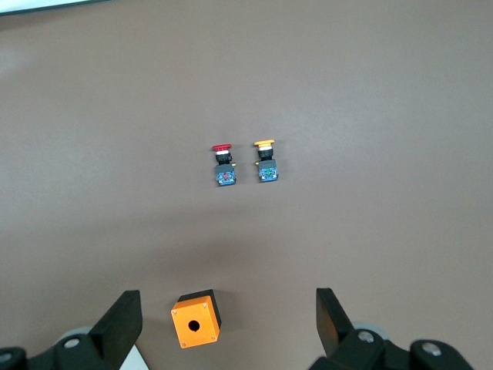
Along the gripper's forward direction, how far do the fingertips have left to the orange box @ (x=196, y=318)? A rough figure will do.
roughly 36 centimeters
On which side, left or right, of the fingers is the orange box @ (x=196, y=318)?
left
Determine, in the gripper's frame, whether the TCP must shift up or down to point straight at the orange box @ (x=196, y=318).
down
